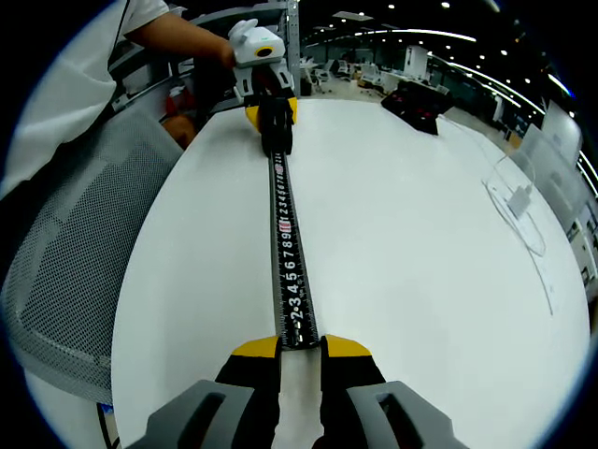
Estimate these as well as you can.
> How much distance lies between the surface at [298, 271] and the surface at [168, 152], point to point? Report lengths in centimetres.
35.4 cm
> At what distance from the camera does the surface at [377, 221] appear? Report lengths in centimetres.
19.1 cm
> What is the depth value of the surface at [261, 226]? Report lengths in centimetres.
18.8 cm
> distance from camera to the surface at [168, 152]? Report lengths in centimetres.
29.8 cm
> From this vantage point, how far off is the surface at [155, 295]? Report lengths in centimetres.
14.1 cm
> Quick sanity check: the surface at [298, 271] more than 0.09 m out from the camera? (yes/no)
Yes
